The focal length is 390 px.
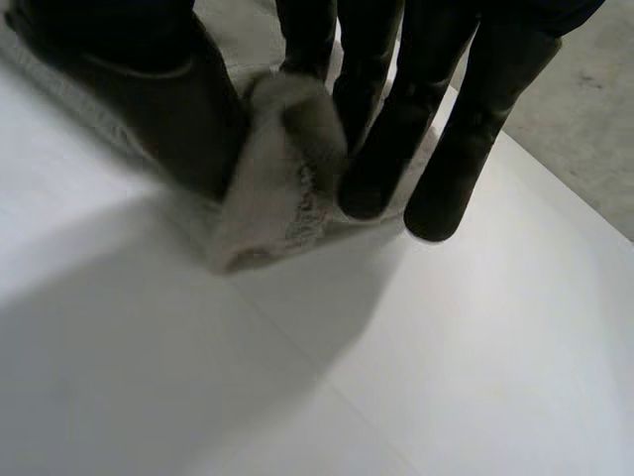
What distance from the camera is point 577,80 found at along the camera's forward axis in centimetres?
50.0

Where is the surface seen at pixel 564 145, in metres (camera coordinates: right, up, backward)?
(0.345, 0.123, -0.533)

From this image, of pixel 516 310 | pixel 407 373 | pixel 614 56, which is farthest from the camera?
pixel 614 56

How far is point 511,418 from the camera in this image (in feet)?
0.651

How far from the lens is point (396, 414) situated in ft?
0.549

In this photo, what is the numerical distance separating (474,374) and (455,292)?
49 mm

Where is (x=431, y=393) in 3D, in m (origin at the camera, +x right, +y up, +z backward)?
(0.055, -0.074, -0.182)

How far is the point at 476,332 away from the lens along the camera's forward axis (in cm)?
22.1

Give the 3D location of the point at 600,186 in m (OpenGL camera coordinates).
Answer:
(0.395, 0.066, -0.531)

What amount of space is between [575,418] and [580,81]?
17.89 inches

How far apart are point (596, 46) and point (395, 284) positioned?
482 millimetres

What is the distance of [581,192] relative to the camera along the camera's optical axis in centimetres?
54.5

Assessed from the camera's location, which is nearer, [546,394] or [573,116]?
[546,394]

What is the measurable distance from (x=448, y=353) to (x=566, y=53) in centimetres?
48.6

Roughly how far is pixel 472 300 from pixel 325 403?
0.125 meters

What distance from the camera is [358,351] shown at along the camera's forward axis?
17.4 centimetres

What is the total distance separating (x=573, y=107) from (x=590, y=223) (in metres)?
0.160

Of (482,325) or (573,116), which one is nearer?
(482,325)

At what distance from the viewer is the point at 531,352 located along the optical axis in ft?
0.772

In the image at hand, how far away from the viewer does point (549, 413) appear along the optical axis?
21.4 cm

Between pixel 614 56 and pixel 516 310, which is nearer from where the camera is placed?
pixel 516 310

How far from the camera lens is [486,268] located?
0.861 feet

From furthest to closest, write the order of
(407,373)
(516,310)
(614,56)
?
(614,56), (516,310), (407,373)
